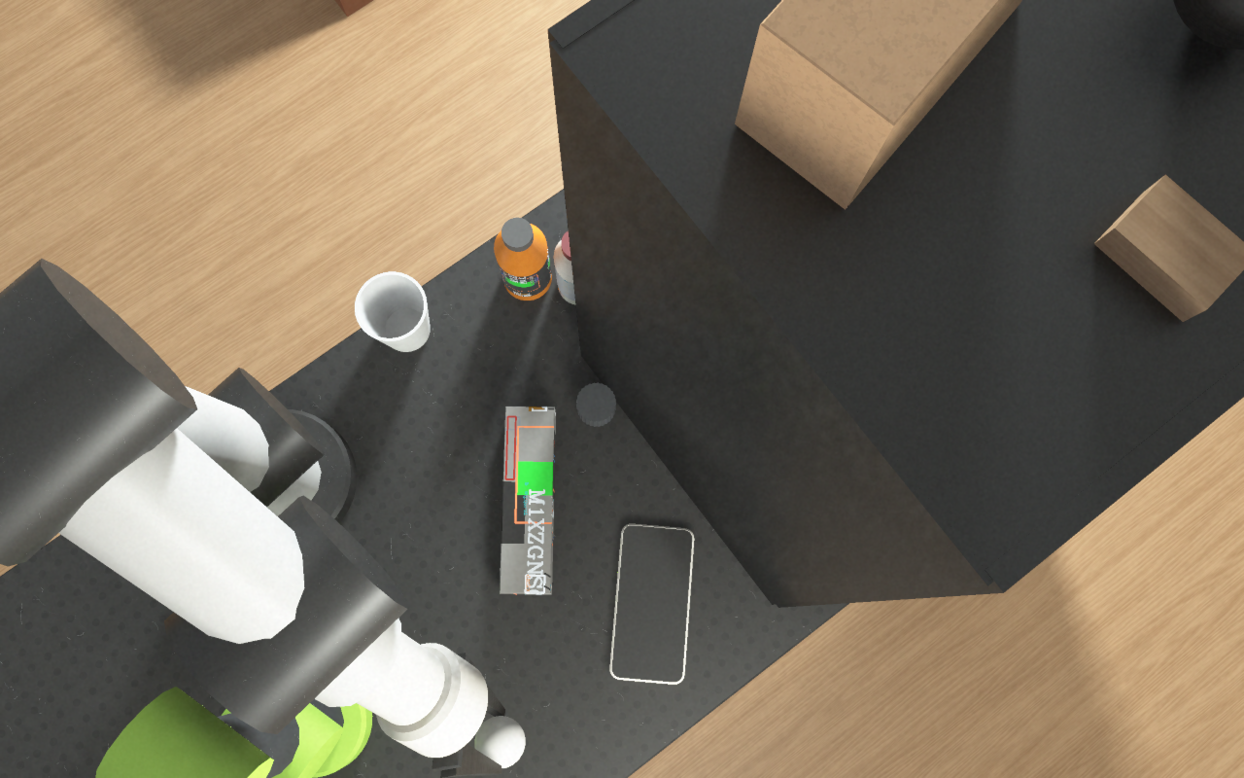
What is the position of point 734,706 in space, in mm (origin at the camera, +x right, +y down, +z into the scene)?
(197, 556, 1905)

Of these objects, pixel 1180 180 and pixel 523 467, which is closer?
pixel 1180 180

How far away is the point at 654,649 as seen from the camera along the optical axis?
1082 mm

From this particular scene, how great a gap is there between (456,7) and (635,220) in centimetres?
174.9

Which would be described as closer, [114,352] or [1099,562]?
[114,352]

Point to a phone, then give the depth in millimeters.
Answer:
(652, 604), 1091 millimeters

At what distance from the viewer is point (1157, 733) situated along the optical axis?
1905 millimetres

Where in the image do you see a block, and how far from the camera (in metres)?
(1175, 249), 0.486 metres

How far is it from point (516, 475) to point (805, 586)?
0.341 metres

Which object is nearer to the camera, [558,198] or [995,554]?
[995,554]

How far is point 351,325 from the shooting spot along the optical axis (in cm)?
203.9

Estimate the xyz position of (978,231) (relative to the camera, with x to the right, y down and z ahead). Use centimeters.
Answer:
(16.7, -7.3, 50.9)

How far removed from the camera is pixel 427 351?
1.151 m

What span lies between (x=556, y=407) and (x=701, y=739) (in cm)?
97.9

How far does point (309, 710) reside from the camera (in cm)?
91.5

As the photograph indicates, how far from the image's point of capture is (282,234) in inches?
81.65

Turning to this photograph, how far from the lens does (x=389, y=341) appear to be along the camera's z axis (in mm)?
1068

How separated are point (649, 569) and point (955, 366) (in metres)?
0.645

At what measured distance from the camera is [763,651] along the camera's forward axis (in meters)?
1.091
